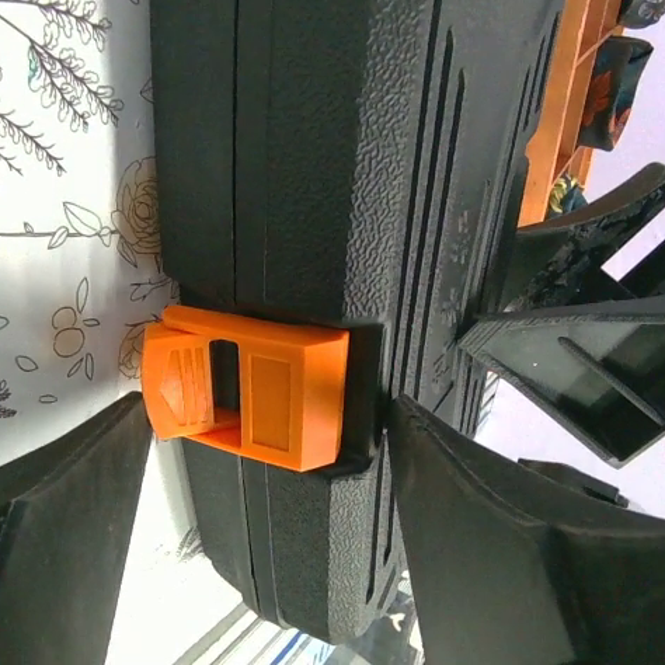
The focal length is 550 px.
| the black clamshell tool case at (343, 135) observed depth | 0.103 metres |
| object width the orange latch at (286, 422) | 0.050 metres |
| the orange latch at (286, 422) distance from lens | 0.129 metres |
